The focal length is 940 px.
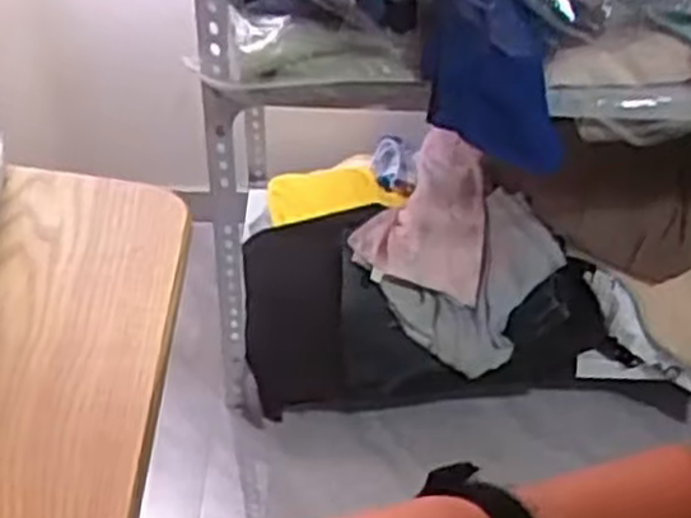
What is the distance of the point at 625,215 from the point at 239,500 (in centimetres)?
68.1

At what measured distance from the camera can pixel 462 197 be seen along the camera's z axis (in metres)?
1.403

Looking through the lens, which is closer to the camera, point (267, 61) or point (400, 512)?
point (400, 512)

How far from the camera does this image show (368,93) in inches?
39.45

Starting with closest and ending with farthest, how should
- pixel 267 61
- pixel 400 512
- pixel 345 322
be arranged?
pixel 400 512, pixel 267 61, pixel 345 322

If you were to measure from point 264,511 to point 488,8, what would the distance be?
763mm

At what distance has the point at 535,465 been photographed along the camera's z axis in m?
1.423

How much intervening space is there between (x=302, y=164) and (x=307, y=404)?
0.450 m

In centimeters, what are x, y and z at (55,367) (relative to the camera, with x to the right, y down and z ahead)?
(-16.2, 6.1, 52.8)

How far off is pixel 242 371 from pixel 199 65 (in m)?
0.510

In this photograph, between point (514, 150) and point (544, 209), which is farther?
point (544, 209)

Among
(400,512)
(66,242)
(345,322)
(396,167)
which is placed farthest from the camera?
(396,167)

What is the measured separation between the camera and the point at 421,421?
140.7 cm

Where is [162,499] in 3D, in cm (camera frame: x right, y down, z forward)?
(-26.0, 34.1, 131.6)

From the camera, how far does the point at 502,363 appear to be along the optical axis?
1.304 m

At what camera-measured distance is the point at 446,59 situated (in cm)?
94.7

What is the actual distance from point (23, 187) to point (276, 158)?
3.086 ft

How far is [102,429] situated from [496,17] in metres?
0.599

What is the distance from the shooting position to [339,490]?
1363mm

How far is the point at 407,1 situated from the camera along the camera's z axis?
3.205 feet

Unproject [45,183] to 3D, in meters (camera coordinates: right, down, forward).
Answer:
(-0.198, -0.049, 0.636)

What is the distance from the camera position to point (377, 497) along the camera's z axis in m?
1.372

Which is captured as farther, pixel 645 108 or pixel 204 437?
pixel 204 437
